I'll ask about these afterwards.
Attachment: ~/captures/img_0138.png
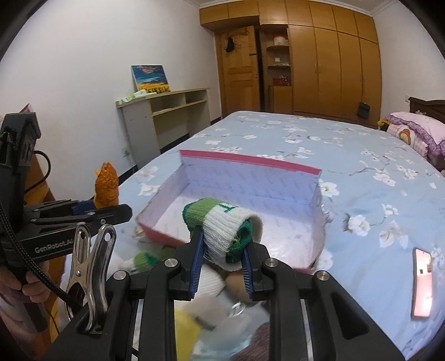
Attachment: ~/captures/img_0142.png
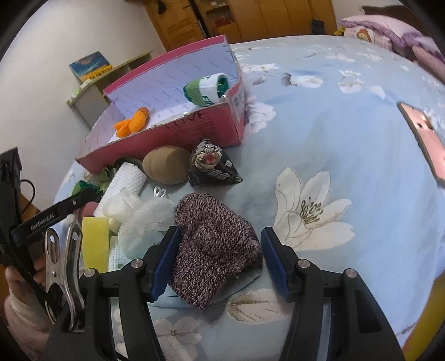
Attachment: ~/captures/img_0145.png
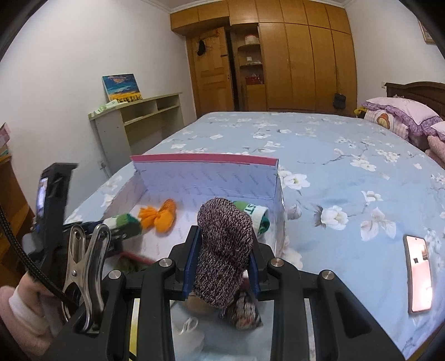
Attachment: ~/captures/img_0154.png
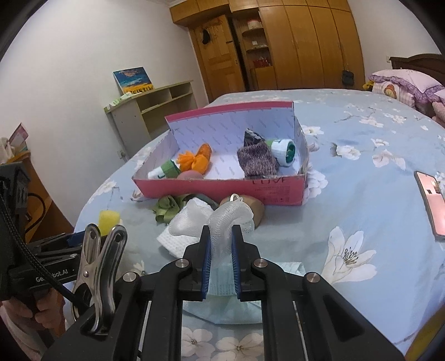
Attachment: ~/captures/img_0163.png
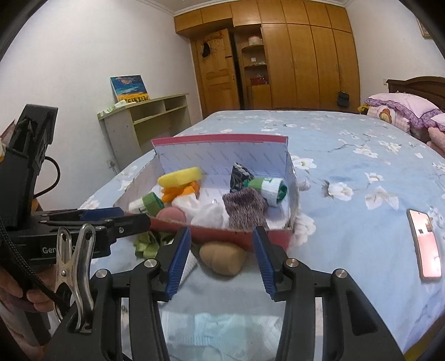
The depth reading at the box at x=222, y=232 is nineteen centimetres.
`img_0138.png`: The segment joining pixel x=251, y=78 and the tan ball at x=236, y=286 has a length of three hundred twenty-five centimetres.
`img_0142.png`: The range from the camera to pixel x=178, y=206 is twelve centimetres.
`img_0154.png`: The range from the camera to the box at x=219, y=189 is twenty-two centimetres.
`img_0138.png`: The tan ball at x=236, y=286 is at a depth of nineteen centimetres.
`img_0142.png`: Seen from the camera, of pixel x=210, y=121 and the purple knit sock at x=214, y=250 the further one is pixel x=210, y=121.
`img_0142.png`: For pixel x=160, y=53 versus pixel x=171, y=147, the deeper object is pixel x=160, y=53.
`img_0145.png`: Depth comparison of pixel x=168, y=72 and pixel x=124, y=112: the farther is pixel x=168, y=72.
